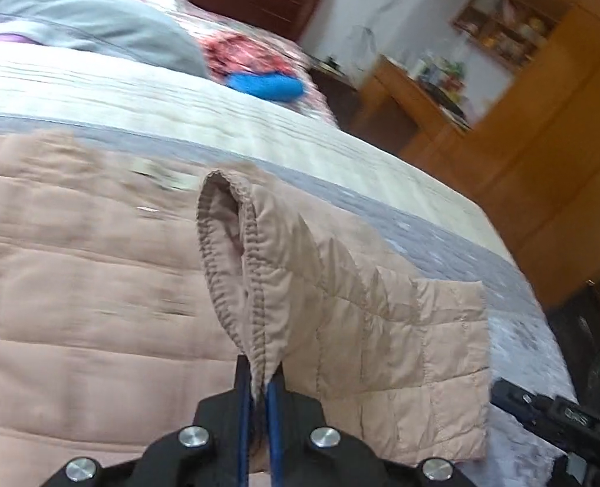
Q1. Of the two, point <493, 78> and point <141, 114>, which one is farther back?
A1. point <493, 78>

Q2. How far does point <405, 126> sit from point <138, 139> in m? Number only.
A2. 2.342

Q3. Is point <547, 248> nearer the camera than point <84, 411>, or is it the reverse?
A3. point <84, 411>

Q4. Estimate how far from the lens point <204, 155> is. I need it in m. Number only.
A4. 0.393

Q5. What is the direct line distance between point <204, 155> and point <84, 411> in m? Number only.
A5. 0.301

